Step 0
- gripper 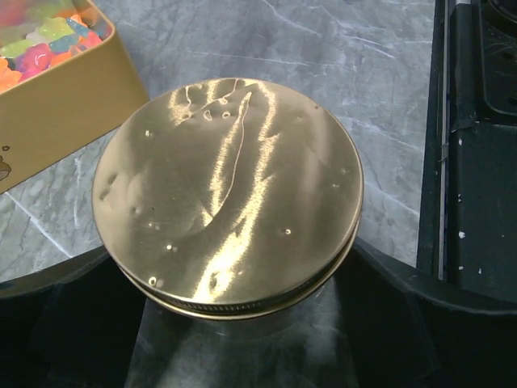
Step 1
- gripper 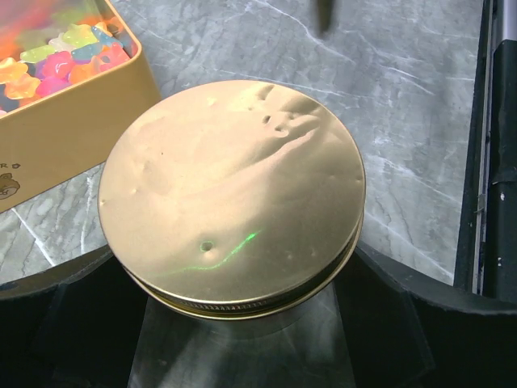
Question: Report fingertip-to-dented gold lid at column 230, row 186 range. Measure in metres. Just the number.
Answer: 0.061

